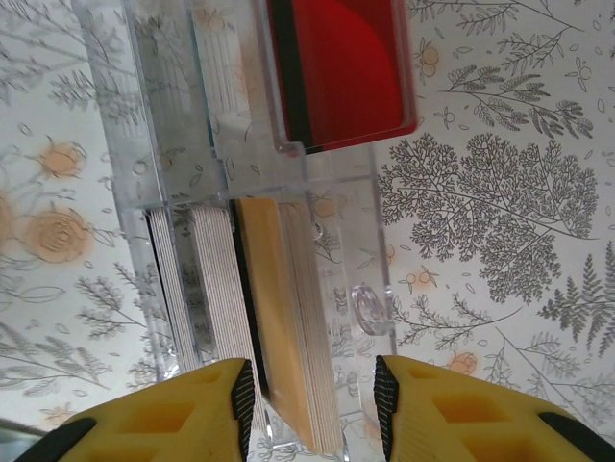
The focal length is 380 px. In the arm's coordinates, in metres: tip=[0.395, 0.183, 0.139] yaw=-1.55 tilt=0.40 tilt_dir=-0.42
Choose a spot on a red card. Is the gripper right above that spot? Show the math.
Red card: pixel (341, 67)
Going straight down, the gripper lands at: (298, 336)
Gap right in the image ≈ 0.014 m
Gap up in the image ≈ 0.081 m
Image right, in the arm's axes = (cos(yaw), sin(yaw)) = (cos(-1.55), sin(-1.55)) = (0.021, -1.000)
Image up, in the arm's axes = (-sin(yaw), cos(yaw)) = (1.000, 0.021)
Move = gap right × image right + gap up × image up = 0.014 × (0.021, -1.000) + 0.081 × (1.000, 0.021) = (0.081, -0.012) m
Target = tip + move = (0.395, 0.183) + (0.081, -0.012) = (0.476, 0.171) m
Length of the move = √(0.081² + (-0.012)²) = 0.082 m
Lined up (within 0.02 m)? 0.082 ≥ 0.02, so no
